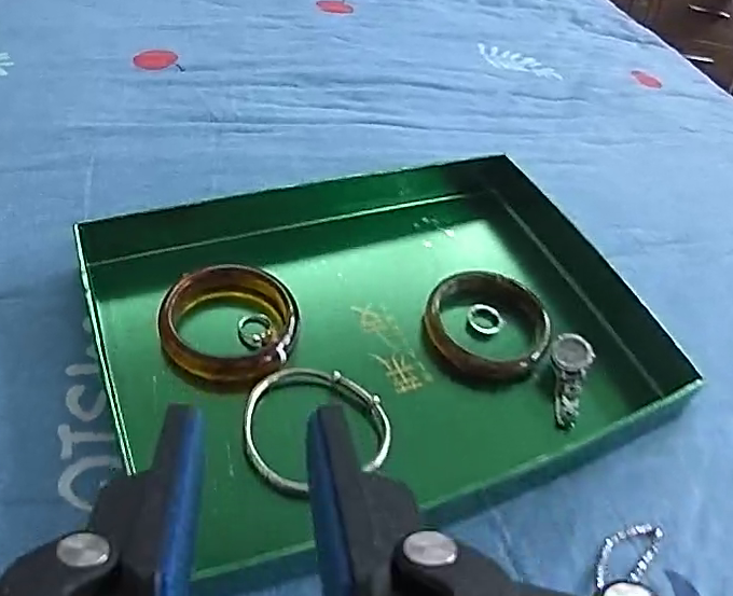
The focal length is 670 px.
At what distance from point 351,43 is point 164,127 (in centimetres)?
25.2

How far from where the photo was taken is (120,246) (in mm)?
367

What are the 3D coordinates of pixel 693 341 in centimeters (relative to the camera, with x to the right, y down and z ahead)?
(22.2, 3.2, 40.7)

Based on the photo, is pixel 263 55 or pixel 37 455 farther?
pixel 263 55

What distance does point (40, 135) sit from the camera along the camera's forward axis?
1.487 ft

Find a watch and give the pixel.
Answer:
[569, 373]

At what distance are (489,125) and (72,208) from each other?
1.178 ft

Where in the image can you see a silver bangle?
[253,438]

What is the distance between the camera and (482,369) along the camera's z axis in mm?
352

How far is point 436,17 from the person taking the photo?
0.738m

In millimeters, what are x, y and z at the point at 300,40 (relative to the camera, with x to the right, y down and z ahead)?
(-62, -260, 632)

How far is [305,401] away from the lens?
32.9 cm

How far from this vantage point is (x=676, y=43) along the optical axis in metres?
1.699

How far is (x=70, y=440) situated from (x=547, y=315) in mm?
269

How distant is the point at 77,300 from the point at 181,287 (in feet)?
0.205

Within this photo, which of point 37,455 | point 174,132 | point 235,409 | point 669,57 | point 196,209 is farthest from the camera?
point 669,57

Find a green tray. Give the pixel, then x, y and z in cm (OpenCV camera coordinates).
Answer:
(393, 341), at (1.5, 2.4, 36.6)

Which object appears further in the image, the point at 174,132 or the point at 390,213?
the point at 174,132

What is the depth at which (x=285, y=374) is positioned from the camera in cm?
33.1

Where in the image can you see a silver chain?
[630, 553]

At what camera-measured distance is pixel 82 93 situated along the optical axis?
1.650 feet
